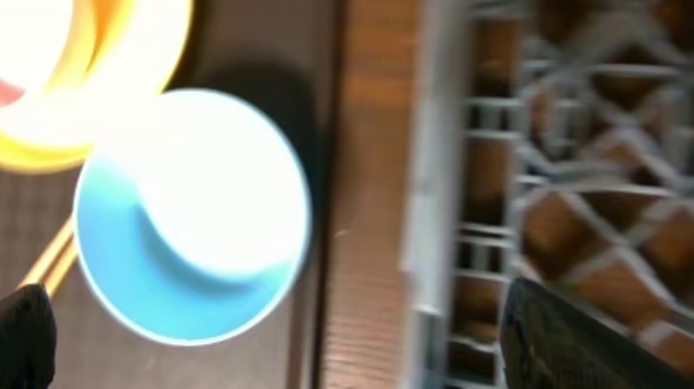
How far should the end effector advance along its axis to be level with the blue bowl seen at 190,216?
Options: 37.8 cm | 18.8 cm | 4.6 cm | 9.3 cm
18.8 cm
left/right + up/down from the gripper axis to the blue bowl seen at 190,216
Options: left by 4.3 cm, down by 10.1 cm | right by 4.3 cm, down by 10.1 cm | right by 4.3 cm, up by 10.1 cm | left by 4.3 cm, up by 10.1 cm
left by 4.3 cm, down by 10.1 cm
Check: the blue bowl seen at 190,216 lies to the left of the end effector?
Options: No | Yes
Yes
